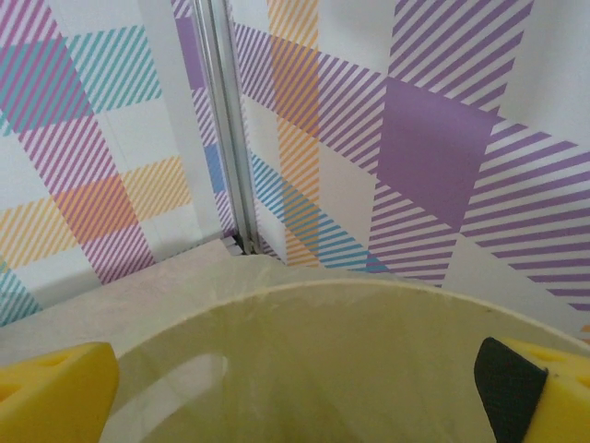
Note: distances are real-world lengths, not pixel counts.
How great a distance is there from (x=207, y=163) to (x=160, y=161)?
0.242 ft

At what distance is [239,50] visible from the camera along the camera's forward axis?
0.451m

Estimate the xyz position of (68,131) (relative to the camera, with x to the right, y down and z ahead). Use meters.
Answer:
(-0.275, -0.113, 0.445)

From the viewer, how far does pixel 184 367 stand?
161 mm

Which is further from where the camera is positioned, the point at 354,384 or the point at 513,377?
the point at 354,384

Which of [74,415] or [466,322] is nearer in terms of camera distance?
[74,415]

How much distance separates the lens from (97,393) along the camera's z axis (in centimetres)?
8.4

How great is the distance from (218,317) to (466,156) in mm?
181

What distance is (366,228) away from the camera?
35.9 cm

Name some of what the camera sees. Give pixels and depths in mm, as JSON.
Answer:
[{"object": "pale yellow bin", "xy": [304, 287], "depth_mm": 163}, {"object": "metal corner post", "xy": [226, 129], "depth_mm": 527}]

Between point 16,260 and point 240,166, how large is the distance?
33.7cm

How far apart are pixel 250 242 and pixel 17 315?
1.214 ft

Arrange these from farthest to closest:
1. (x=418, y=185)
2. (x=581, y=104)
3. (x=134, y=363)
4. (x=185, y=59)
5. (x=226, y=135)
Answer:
(x=226, y=135) > (x=185, y=59) > (x=418, y=185) > (x=581, y=104) > (x=134, y=363)

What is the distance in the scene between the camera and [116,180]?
20.02 inches

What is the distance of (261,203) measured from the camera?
0.597 metres

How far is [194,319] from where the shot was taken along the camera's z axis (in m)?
0.153

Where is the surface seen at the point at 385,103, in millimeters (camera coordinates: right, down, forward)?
(72, -90, 273)

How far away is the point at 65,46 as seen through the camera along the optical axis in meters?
0.400
